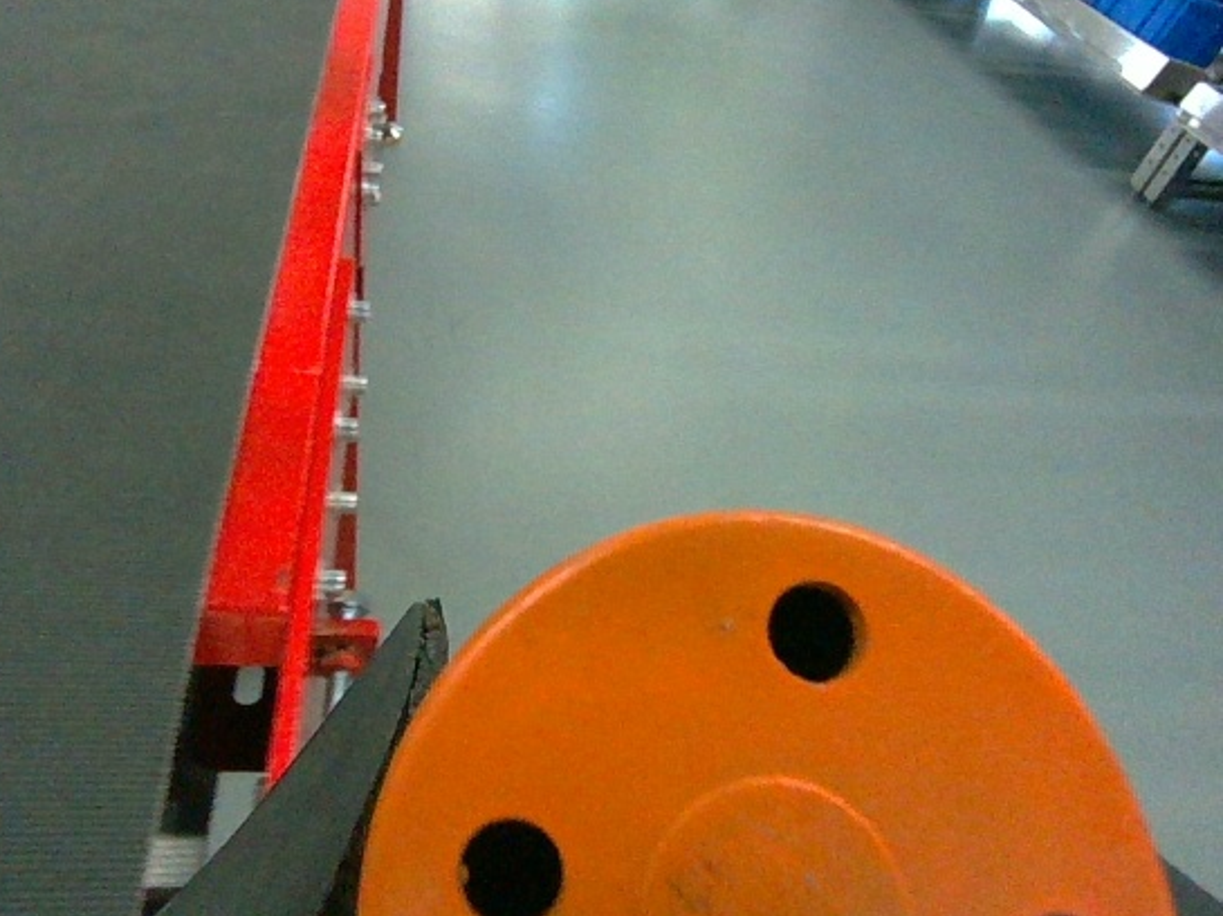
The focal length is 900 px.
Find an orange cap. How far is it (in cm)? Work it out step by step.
Location: (775, 742)
Endpoints: (416, 715), (1091, 715)
Span in pixels = 1091 - 416 = 675 px
True span ≈ 5.2 cm
Depth = focal length * true span / span in pixels = 900 * 5.2 / 675 = 6.9 cm
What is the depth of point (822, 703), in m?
0.067
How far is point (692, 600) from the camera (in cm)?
6.8
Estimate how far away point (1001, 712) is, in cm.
6.6
